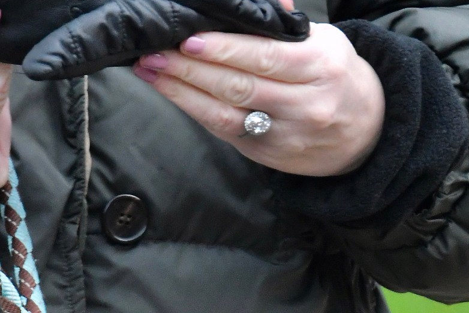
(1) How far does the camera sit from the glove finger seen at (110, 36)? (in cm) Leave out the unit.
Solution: 69.4
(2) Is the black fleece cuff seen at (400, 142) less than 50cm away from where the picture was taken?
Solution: nope
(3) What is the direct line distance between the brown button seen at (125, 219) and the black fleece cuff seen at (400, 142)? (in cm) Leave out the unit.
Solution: 16.7
